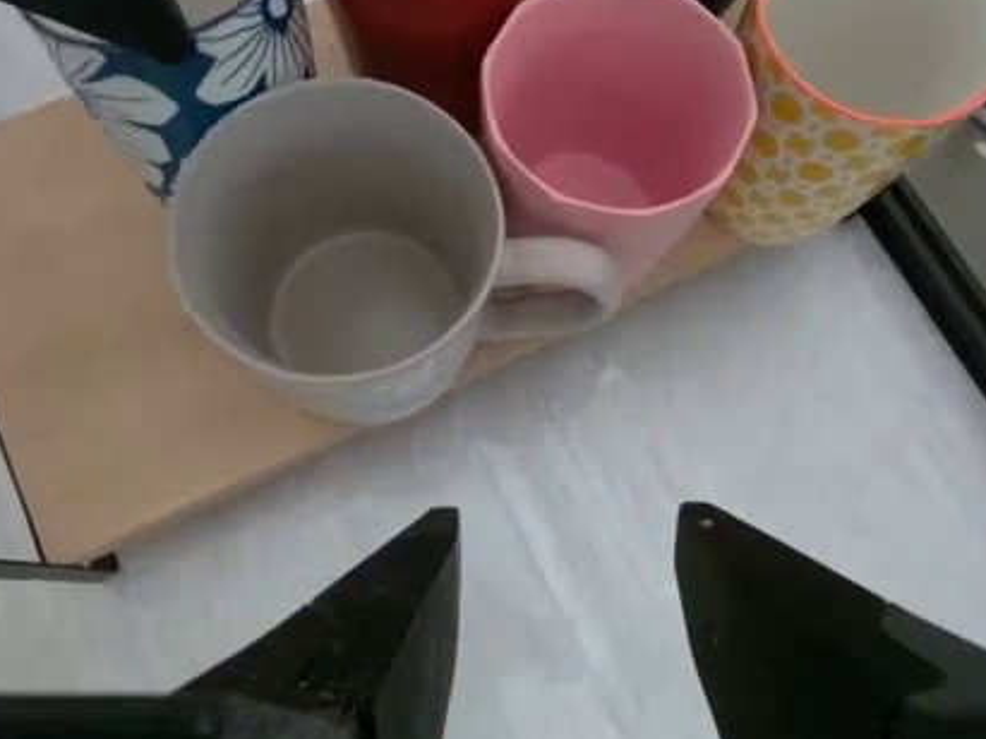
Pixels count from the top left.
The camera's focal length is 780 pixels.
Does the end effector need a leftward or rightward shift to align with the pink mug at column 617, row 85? right
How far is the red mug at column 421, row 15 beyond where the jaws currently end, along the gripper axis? 18.7 cm
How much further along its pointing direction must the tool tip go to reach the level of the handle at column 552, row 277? 14.3 cm
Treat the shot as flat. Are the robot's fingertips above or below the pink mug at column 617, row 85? below
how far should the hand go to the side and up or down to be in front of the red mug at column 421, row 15 left by 3.4 cm; up by 8.6 cm
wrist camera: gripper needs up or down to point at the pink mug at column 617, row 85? up
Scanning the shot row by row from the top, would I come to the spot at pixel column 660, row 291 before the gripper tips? yes
